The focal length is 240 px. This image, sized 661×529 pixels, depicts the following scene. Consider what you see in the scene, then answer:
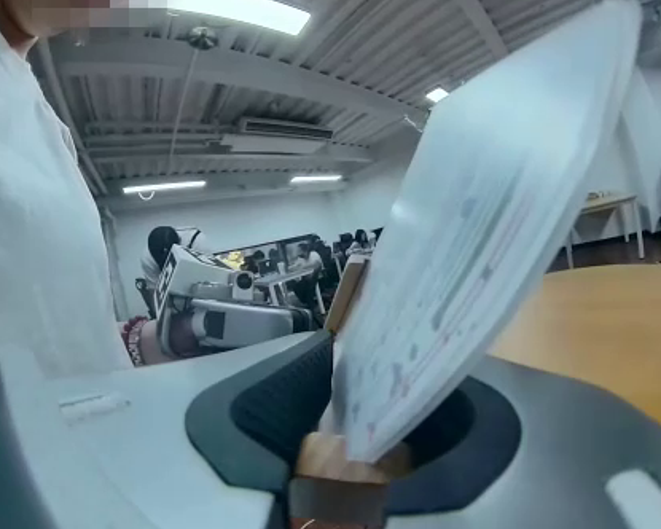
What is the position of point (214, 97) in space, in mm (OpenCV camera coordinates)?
(-1485, -1935, 2386)

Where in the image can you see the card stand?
(343, 458)

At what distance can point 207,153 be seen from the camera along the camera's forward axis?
3165mm

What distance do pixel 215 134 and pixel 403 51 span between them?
2617 millimetres

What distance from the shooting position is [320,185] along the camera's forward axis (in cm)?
558.0

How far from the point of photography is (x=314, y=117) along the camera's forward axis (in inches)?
133.66

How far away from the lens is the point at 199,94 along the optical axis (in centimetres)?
225.7

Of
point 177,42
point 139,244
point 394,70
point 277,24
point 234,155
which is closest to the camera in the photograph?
point 277,24

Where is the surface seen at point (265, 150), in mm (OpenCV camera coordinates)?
(-1082, -1770, 3529)

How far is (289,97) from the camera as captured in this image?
8.965ft

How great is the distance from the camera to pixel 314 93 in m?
2.308

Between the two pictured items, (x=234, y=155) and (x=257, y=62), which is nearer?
(x=257, y=62)

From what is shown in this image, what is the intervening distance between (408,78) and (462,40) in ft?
3.067

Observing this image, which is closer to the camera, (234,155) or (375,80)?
(375,80)

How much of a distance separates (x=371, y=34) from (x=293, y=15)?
1.357m

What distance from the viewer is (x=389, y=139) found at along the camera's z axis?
4.736 m

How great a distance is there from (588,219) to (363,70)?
4.028m

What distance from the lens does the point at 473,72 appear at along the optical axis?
8.063 ft
